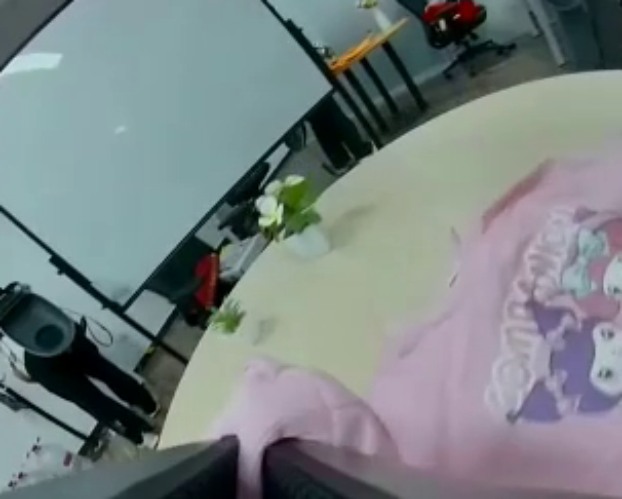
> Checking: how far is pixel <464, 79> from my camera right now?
Estimated at 269.7 centimetres.
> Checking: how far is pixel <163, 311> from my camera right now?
Estimated at 281.4 centimetres.
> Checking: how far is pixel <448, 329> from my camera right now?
Estimated at 29.5 centimetres.
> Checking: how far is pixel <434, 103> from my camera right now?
Estimated at 274.2 centimetres.
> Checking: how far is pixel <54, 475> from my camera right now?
Estimated at 154.1 centimetres.
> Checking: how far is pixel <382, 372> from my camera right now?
Estimated at 31.0 centimetres.
